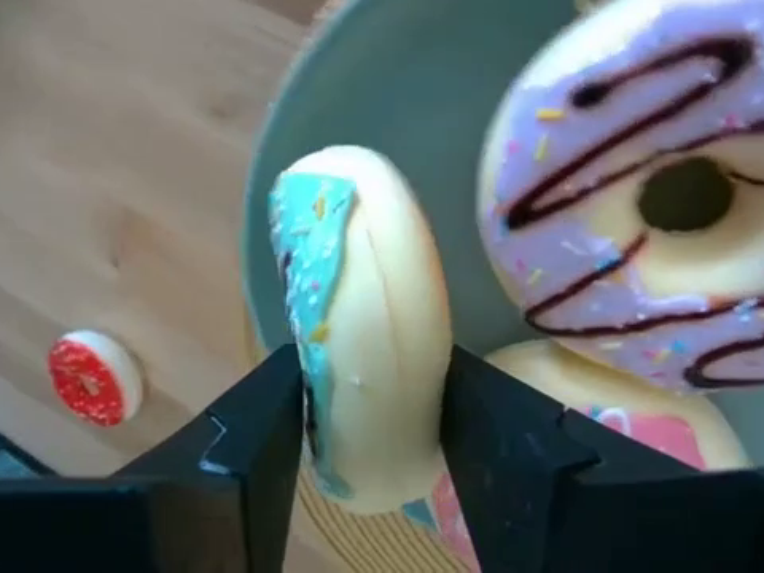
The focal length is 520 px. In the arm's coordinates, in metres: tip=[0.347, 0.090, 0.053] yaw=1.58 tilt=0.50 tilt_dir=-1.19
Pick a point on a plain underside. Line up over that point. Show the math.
Plain underside: at (419, 333)
Where the gripper would land: (379, 375)
Offset right in the picture ≈ 0.009 m
Offset up in the picture ≈ 0.019 m
Picture right, in the arm's axes = (cos(yaw), sin(yaw)) = (cos(1.58), sin(1.58)) = (-0.009, 1.000)
Picture up, in the arm's axes = (-sin(yaw), cos(yaw)) = (-1.000, -0.009)
Move = offset right · picture right + offset up · picture up = 0.009 · (-0.009, 1.000) + 0.019 · (-1.000, -0.009) = (-0.019, 0.009) m
Goal = tip + move = (0.347, 0.090) + (-0.019, 0.009) = (0.328, 0.099) m
Distance to move = √((-0.019)² + 0.009²) = 0.021 m
Lined up already (within 0.02 m)? 0.021 ≥ 0.02, so no
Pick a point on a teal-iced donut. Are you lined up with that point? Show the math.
Teal-iced donut: at (355, 303)
Where the gripper would land: (379, 375)
Offset right in the picture ≈ -0.002 m
Offset up in the picture ≈ 0.024 m
Picture right, in the arm's axes = (cos(yaw), sin(yaw)) = (cos(1.58), sin(1.58)) = (-0.009, 1.000)
Picture up, in the arm's axes = (-sin(yaw), cos(yaw)) = (-1.000, -0.009)
Move = offset right · picture right + offset up · picture up = -0.002 · (-0.009, 1.000) + 0.024 · (-1.000, -0.009) = (-0.024, -0.002) m
Goal = tip + move = (0.347, 0.090) + (-0.024, -0.002) = (0.323, 0.088) m
Distance to move = √((-0.024)² + (-0.002)²) = 0.024 m
Lined up (within 0.02 m)? 0.024 ≥ 0.02, so no
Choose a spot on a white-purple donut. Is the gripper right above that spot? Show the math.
White-purple donut: at (683, 190)
Where the gripper would land: (379, 375)
Offset right in the picture ≈ 0.047 m
Offset up in the picture ≈ 0.035 m
Picture right, in the arm's axes = (cos(yaw), sin(yaw)) = (cos(1.58), sin(1.58)) = (-0.009, 1.000)
Picture up, in the arm's axes = (-sin(yaw), cos(yaw)) = (-1.000, -0.009)
Move = offset right · picture right + offset up · picture up = 0.047 · (-0.009, 1.000) + 0.035 · (-1.000, -0.009) = (-0.035, 0.047) m
Goal = tip + move = (0.347, 0.090) + (-0.035, 0.047) = (0.312, 0.137) m
Distance to move = √((-0.035)² + 0.047²) = 0.059 m
Lined up (within 0.02 m)? 0.059 ≥ 0.02, so no
